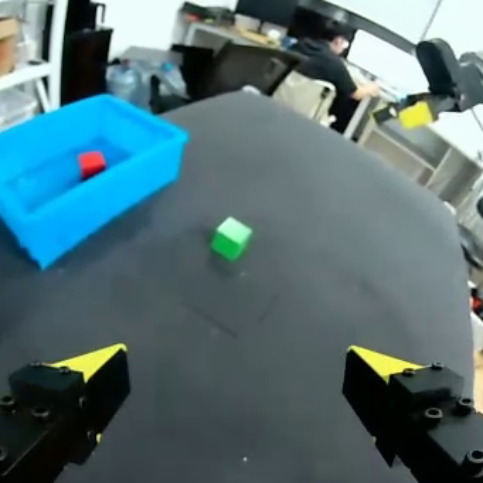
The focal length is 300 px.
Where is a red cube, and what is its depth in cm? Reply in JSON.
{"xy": [92, 163], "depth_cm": 32.2}
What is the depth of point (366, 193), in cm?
55.1
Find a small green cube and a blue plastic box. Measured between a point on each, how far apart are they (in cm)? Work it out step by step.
Small green cube: at (231, 237), depth ≈ 31.2 cm
Blue plastic box: at (27, 166), depth ≈ 31.4 cm
Offset in the image plane ≈ 28.4 cm
Depth offset = 31.4 - 31.2 = 0.2 cm
Straight-line distance = √(offset in the image plane² + depth offset²) = √(28.4² + 0.2²) = 28.4 cm
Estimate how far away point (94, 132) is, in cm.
39.6
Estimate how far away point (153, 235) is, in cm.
31.8
